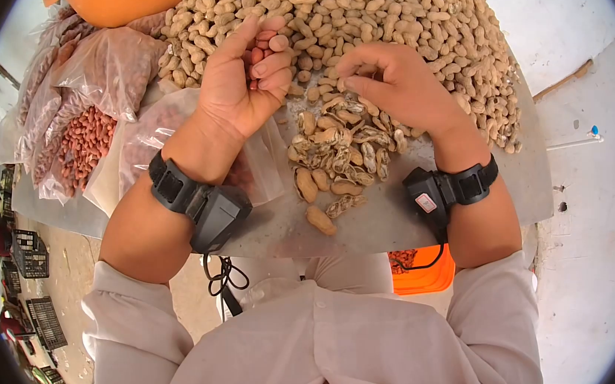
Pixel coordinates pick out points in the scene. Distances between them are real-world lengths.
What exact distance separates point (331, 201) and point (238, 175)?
0.106 m

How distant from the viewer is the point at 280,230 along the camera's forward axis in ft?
0.818

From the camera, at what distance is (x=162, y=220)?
0.561 feet

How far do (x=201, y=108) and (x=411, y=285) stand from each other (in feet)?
3.028

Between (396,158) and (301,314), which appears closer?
(301,314)

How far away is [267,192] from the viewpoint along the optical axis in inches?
8.50

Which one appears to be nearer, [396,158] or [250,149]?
[250,149]

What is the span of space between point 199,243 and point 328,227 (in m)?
0.131

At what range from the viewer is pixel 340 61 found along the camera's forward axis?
0.653 feet

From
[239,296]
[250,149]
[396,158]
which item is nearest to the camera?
[250,149]

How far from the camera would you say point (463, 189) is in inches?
7.25

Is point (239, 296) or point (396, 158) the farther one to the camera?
point (239, 296)

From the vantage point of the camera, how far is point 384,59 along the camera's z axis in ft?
0.543

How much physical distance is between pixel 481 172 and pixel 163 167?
290 millimetres

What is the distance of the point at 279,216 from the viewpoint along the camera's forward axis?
0.816 ft

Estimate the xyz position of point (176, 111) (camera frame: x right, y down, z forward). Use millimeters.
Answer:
(-163, -97, 234)

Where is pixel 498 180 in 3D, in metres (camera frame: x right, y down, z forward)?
(0.196, -0.009, 0.172)

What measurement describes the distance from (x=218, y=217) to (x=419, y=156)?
240mm

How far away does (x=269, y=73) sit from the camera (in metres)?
0.180

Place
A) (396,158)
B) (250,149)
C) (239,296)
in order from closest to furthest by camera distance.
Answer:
(250,149)
(396,158)
(239,296)

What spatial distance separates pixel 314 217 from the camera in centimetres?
23.8

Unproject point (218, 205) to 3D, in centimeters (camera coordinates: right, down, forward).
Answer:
(-7.2, 1.1, 17.6)

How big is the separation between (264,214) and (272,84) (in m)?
0.139
